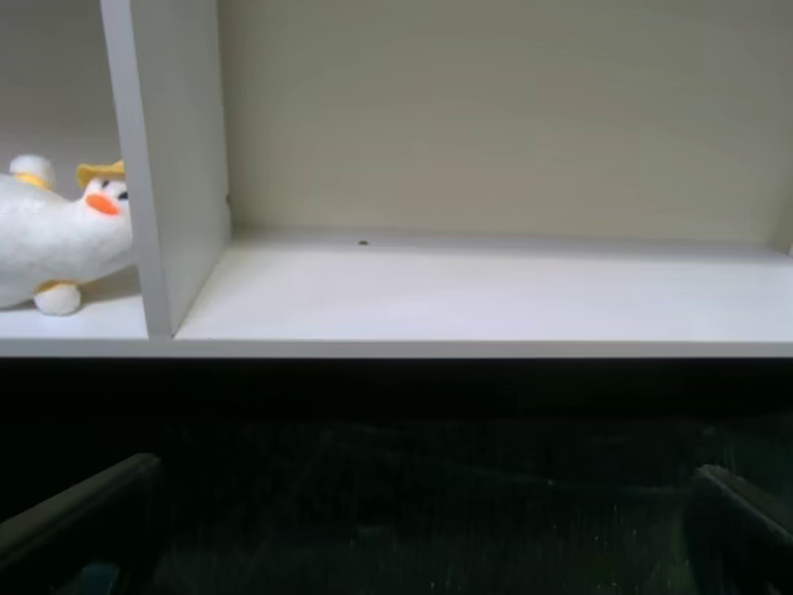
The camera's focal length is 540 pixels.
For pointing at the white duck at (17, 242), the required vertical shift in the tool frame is down.
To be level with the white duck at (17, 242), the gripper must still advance 19 cm.
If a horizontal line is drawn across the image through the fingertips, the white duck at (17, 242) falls above it.
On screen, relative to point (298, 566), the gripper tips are higher.
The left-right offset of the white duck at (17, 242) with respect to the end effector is 23 cm left.
